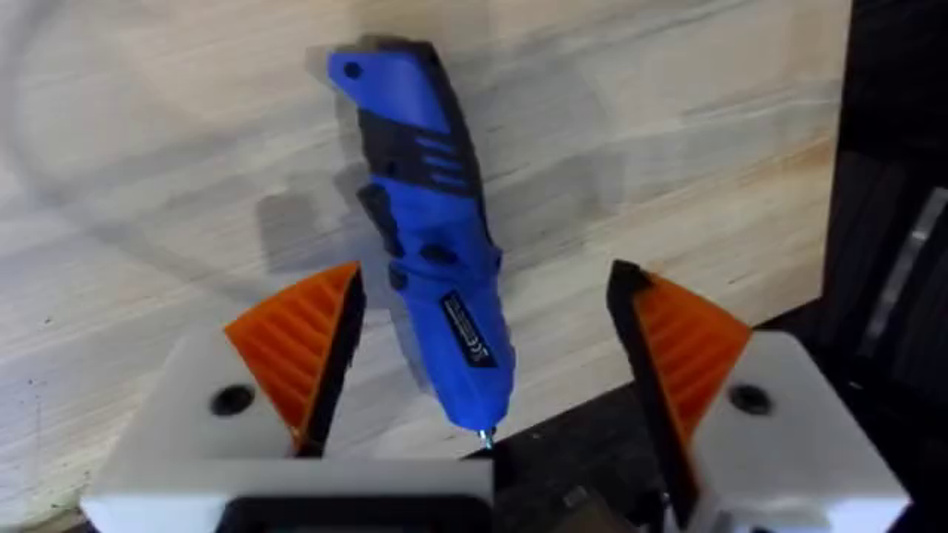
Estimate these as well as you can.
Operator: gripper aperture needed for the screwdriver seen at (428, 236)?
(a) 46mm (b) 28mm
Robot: a
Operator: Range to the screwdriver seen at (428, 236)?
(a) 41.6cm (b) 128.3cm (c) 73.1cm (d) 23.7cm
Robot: d
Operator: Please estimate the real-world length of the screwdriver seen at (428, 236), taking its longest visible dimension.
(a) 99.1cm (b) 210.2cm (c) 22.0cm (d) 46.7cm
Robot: c
